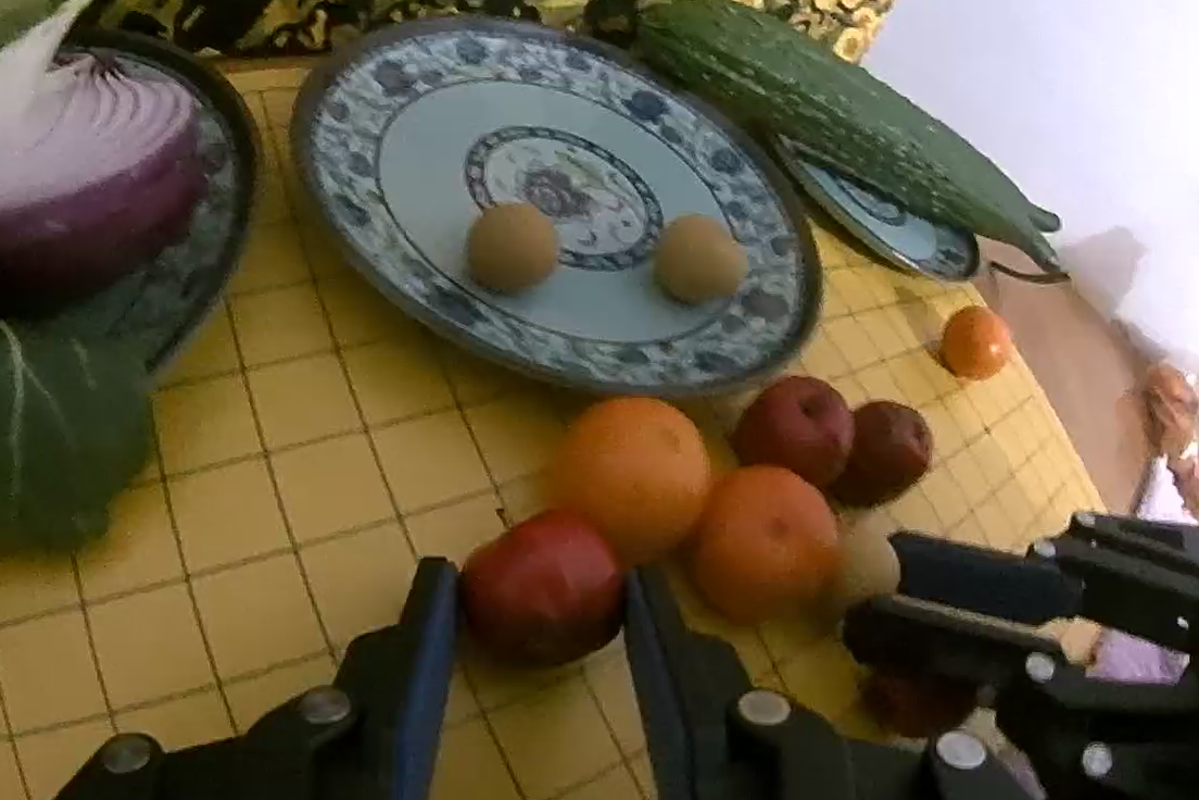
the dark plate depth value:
147 mm.
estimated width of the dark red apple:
30 mm.
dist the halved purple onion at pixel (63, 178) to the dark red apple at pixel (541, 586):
111 mm.
